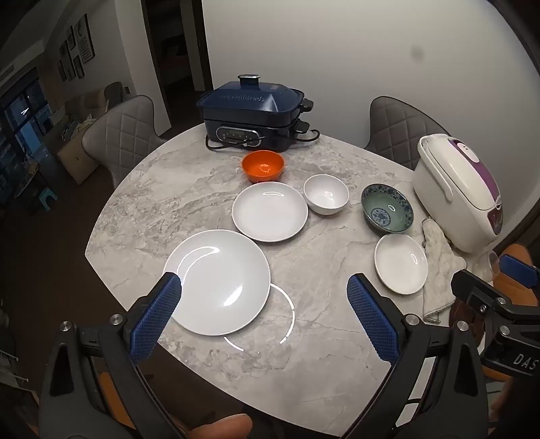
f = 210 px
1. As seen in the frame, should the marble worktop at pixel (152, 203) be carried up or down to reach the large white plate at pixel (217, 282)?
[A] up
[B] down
B
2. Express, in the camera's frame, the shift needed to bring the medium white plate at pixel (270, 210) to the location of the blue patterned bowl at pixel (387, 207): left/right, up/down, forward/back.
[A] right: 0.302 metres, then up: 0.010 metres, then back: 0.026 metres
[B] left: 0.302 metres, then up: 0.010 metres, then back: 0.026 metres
A
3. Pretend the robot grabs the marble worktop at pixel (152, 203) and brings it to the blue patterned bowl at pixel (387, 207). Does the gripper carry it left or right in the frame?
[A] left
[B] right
B
